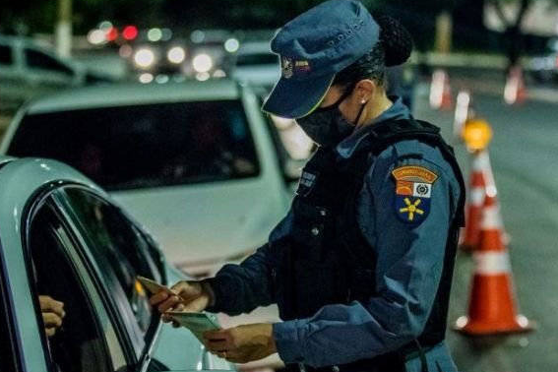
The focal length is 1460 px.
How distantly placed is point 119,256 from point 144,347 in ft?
1.95

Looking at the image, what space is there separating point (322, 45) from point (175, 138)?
507 cm

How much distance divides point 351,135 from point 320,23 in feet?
0.86

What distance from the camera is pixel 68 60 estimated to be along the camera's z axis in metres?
30.6

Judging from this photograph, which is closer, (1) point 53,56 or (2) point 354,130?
(2) point 354,130

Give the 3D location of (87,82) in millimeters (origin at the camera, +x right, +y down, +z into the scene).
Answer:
(-3927, -2124, 30067)

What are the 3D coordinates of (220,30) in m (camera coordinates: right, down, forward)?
(-2.51, -6.76, 63.55)

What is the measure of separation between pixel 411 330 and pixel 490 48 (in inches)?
2835

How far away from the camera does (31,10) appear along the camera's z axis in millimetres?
34843

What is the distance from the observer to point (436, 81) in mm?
32637

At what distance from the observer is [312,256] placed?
3.22 metres

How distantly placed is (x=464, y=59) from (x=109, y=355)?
208ft

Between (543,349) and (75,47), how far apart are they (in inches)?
1644

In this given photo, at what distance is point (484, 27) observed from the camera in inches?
2939

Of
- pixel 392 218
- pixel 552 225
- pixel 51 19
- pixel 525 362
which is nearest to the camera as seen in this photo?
pixel 392 218

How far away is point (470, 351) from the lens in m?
8.33

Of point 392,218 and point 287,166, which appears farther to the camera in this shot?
point 287,166

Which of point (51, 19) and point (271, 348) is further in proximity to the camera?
point (51, 19)

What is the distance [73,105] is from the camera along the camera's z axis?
8093mm

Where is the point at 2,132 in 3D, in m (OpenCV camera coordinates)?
(-4.84, -0.94, 25.73)

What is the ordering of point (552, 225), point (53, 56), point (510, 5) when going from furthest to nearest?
point (510, 5) → point (53, 56) → point (552, 225)

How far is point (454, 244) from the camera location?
3.28 meters

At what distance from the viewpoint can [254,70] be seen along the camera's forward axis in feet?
88.6
